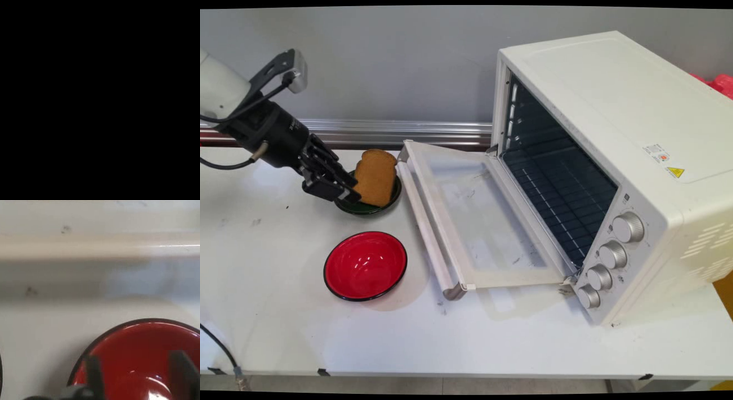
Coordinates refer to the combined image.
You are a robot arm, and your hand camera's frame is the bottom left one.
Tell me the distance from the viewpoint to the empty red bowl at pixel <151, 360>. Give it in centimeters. 39.7
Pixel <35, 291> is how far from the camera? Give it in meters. 0.417
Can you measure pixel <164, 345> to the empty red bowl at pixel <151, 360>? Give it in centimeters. 2.3
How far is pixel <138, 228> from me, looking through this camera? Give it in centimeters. 46.2
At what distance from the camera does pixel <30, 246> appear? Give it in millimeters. 299
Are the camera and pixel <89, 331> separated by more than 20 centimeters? yes
